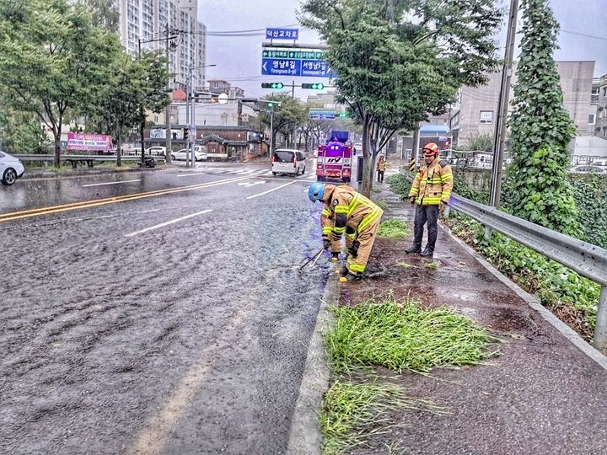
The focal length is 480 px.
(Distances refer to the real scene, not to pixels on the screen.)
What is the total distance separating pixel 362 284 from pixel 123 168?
2674cm

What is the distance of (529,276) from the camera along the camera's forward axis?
656 cm

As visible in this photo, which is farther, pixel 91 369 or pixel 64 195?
pixel 64 195

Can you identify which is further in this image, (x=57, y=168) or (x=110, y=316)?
(x=57, y=168)

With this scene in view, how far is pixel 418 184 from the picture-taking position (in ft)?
26.2

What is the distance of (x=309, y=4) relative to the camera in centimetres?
1384

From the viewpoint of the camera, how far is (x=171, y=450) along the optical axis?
8.57ft

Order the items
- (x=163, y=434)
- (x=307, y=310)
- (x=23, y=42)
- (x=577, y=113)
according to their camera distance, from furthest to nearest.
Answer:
(x=577, y=113) > (x=23, y=42) > (x=307, y=310) > (x=163, y=434)

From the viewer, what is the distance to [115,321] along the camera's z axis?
4484mm

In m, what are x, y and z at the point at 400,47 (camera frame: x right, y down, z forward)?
(2.44, -4.55, 12.01)

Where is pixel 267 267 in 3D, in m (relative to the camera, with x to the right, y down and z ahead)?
(-0.52, 0.58, 6.92)

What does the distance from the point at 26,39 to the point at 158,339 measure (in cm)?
2211

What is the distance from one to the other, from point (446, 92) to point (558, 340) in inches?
411

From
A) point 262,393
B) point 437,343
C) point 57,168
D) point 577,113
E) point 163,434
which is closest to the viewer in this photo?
point 163,434

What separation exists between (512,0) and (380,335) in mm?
9835

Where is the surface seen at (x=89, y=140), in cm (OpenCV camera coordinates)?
(-1345, -549, 2989)

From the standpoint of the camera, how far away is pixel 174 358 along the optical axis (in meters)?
3.77

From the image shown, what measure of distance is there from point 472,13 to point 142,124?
78.1ft

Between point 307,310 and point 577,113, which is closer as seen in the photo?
point 307,310

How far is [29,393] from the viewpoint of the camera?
3158mm

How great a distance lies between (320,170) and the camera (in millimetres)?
29312

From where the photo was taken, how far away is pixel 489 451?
8.47 feet

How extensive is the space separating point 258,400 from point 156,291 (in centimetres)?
269
